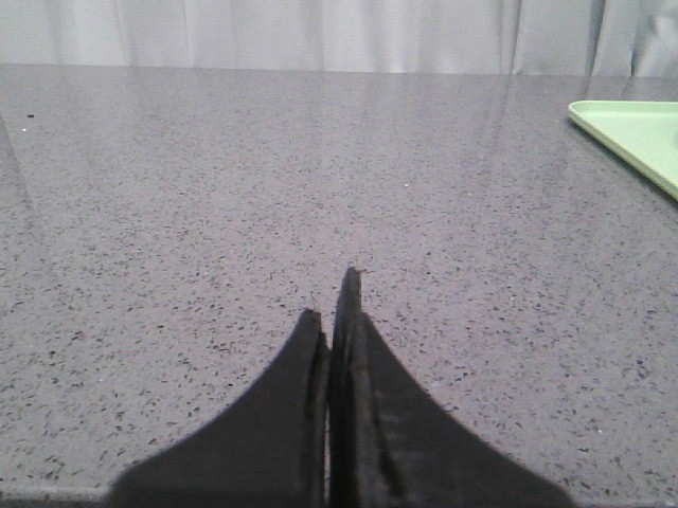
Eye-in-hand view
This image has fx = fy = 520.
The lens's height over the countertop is 147 mm.
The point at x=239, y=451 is 93 mm above the countertop.
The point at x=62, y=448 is 0 mm above the countertop.
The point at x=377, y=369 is 83 mm above the countertop.
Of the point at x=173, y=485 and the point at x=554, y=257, the point at x=554, y=257 is lower.
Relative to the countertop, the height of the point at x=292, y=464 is 94 mm.
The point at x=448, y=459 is 91 mm above the countertop.
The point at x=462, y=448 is 90 mm above the countertop.
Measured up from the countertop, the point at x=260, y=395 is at 86 mm.
